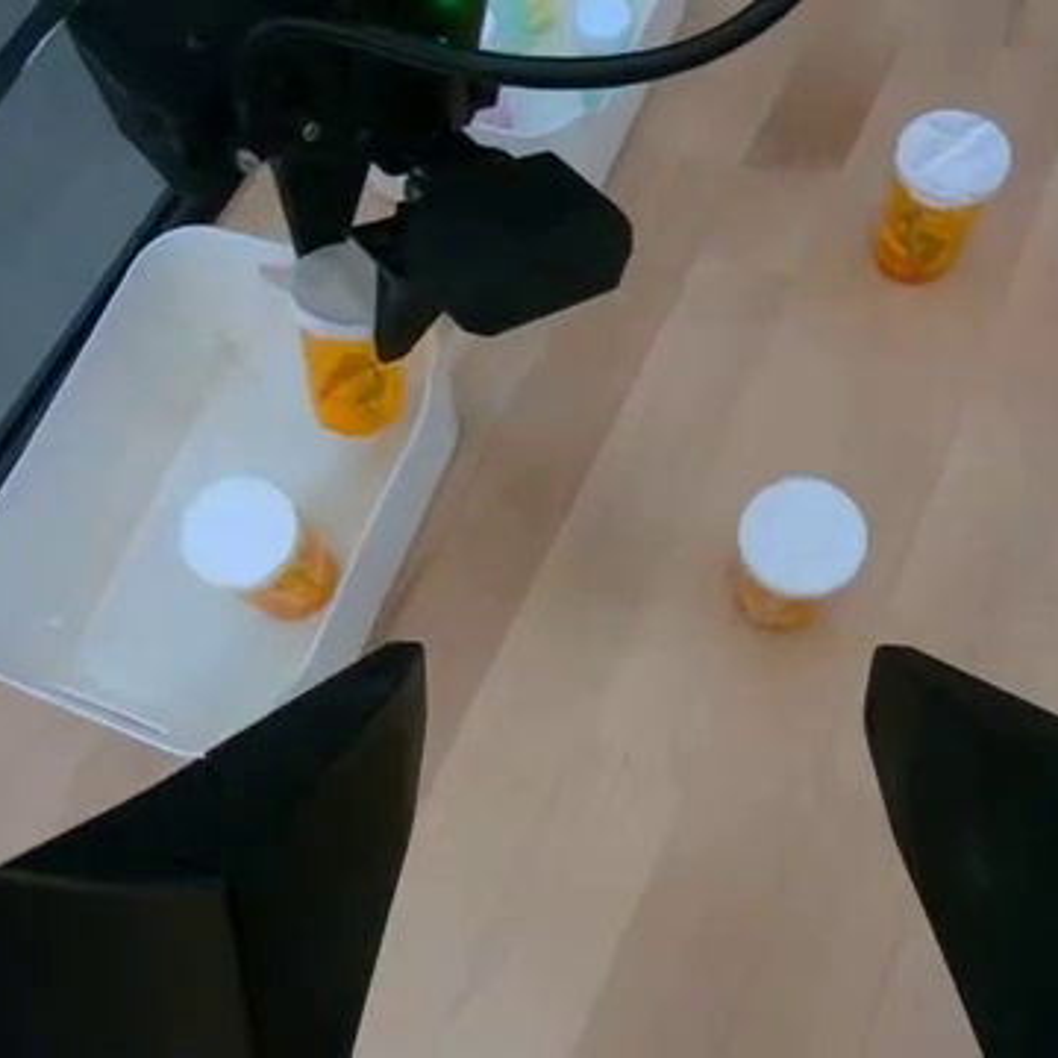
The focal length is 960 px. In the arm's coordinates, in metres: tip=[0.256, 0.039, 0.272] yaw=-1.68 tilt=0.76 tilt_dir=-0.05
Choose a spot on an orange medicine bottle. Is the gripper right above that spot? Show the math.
Orange medicine bottle: pixel (354, 377)
Going straight down, the gripper lands at: (631, 879)
Error right in the image: about -0.104 m
Error up in the image: about 0.183 m
Image right, in the arm's axes = (cos(yaw), sin(yaw)) = (cos(-1.68), sin(-1.68)) = (-0.109, -0.994)
Image up, in the arm's axes = (-sin(yaw), cos(yaw)) = (0.994, -0.109)
Move = error right * image right + error up * image up = -0.104 * (-0.109, -0.994) + 0.183 * (0.994, -0.109) = (0.193, 0.083) m
New position = tip + move = (0.256, 0.039) + (0.193, 0.083) = (0.449, 0.122) m
Length of the move = sqrt(0.193^2 + 0.083^2) = 0.210 m
Lined up (within 0.02 m)? 0.210 >= 0.02, so no
